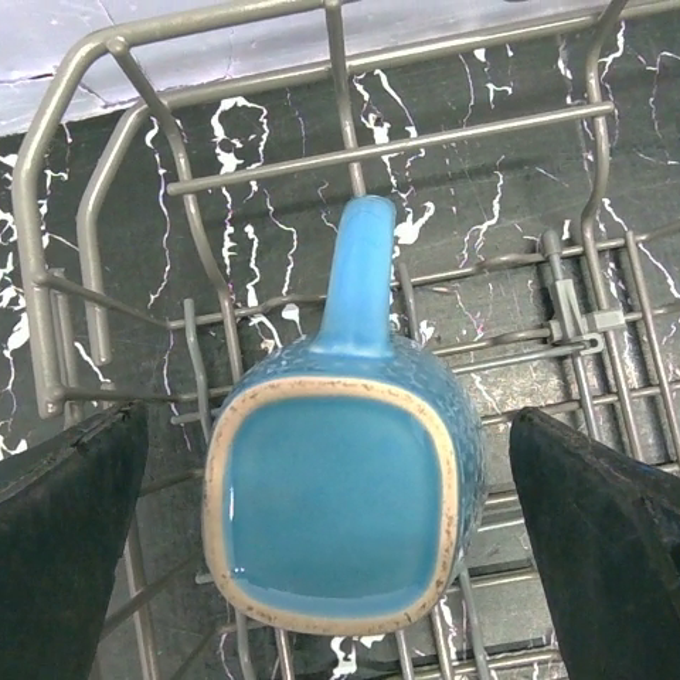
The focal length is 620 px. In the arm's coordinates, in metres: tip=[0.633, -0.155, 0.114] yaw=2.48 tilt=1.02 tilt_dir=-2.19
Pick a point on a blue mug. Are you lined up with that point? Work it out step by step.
Blue mug: pixel (344, 463)
Going straight down, the gripper lands at: (326, 418)
Gap right in the picture ≈ 0.007 m
Gap up in the picture ≈ -0.010 m
Picture right, in the arm's axes = (cos(yaw), sin(yaw)) = (cos(2.48), sin(2.48)) = (-0.789, 0.614)
Picture up, in the arm's axes = (-sin(yaw), cos(yaw)) = (-0.614, -0.789)
Move = gap right × picture right + gap up × picture up = 0.007 × (-0.789, 0.614) + (-0.010) × (-0.614, -0.789) = (0.001, 0.012) m
Target = tip + move = (0.633, -0.155) + (0.001, 0.012) = (0.634, -0.143) m
Length of the move = √(0.001² + 0.012²) = 0.012 m
Lined up (within 0.02 m)? 0.012 < 0.02, so yes
